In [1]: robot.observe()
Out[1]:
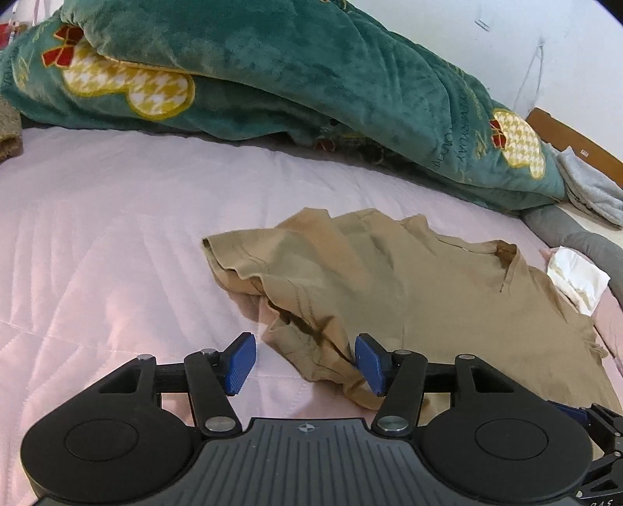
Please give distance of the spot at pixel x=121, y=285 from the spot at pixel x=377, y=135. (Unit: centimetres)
A straight line from the spot at pixel x=121, y=285 to the spot at pixel x=377, y=135 would be 41.6 cm long.
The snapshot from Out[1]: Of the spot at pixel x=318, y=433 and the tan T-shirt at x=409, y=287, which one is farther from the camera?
Between the tan T-shirt at x=409, y=287 and the spot at pixel x=318, y=433, the more distant from the lens is the tan T-shirt at x=409, y=287.
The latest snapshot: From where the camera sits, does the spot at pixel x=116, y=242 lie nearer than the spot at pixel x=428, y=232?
Yes
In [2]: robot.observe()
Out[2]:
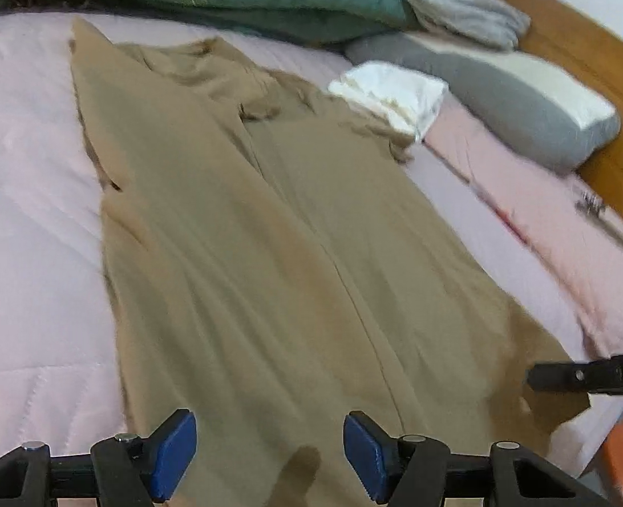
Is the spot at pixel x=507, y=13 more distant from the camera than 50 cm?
Yes
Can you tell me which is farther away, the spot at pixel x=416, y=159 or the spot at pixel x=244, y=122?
Of the pair the spot at pixel x=416, y=159 and the spot at pixel x=244, y=122, the one farther out is the spot at pixel x=416, y=159.
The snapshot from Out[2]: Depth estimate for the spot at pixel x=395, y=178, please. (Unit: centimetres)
The z-distance from the camera to the spot at pixel x=395, y=178 is 43.6 cm.
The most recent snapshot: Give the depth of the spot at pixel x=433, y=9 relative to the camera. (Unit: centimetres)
The spot at pixel x=433, y=9 has a depth from the camera of 86.8 cm.
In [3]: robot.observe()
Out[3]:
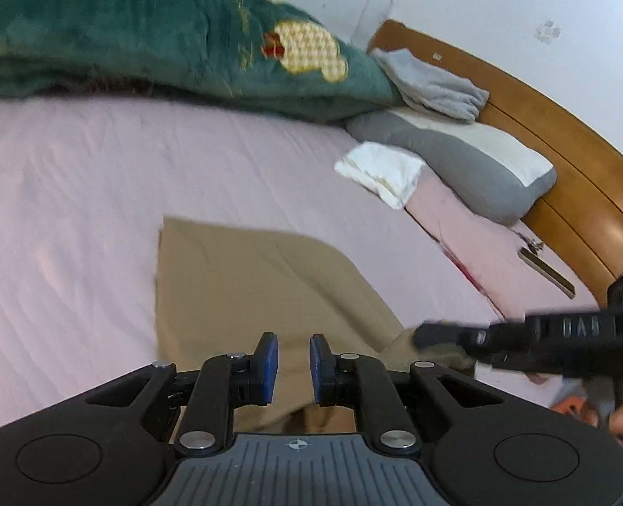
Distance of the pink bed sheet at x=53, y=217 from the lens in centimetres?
In this image, the depth of the pink bed sheet at x=53, y=217 is roughly 27.4 cm.
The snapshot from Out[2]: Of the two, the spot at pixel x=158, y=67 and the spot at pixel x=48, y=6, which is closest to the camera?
Between the spot at pixel x=158, y=67 and the spot at pixel x=48, y=6, the one closer to the camera is the spot at pixel x=158, y=67.
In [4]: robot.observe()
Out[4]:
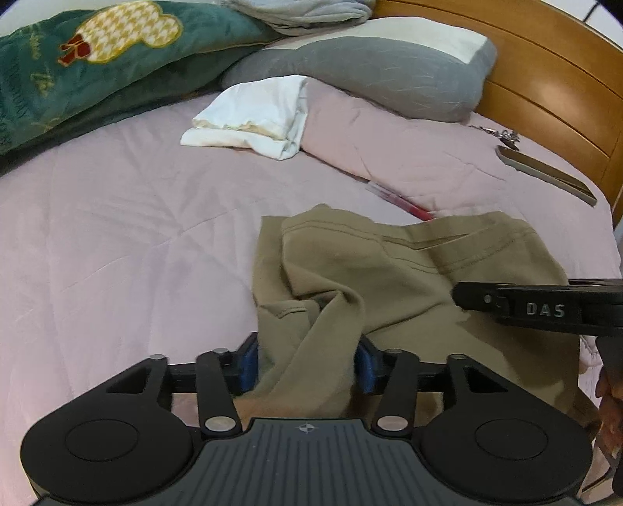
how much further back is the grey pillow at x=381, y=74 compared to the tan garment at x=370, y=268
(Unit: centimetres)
Compared with the tan garment at x=370, y=268, the grey pillow at x=381, y=74 is farther from the lens by 20.7 cm.
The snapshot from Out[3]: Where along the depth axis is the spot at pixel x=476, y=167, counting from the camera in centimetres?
The distance from the camera to the spot at pixel x=476, y=167 comes out to 72.5 cm.
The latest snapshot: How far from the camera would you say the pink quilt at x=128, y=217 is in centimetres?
The photo places the pink quilt at x=128, y=217 at a depth of 24.0 cm.
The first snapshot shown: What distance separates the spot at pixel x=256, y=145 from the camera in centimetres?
Looking through the camera, the spot at pixel x=256, y=145 is about 39.9 cm away.
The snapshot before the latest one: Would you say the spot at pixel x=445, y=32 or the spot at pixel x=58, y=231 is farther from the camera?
Comparing the spot at pixel x=445, y=32 with the spot at pixel x=58, y=231, the object at greater depth is the spot at pixel x=445, y=32.
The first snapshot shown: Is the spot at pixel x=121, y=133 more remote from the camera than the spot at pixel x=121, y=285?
Yes
